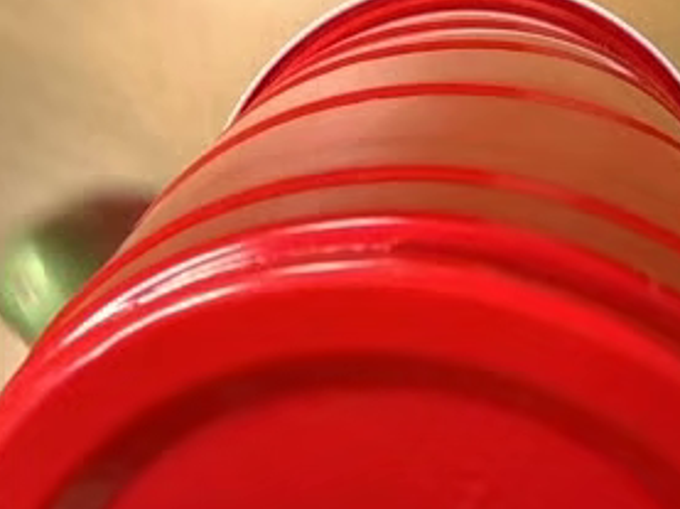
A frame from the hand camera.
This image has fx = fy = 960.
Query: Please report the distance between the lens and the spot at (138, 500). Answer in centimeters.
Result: 6.3
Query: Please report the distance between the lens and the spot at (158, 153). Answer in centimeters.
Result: 31.9
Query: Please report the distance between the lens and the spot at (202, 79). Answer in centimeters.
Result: 31.8
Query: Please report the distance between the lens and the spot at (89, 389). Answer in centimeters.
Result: 6.0
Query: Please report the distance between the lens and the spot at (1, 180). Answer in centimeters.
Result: 32.8
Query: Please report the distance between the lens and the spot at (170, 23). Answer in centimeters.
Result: 32.0
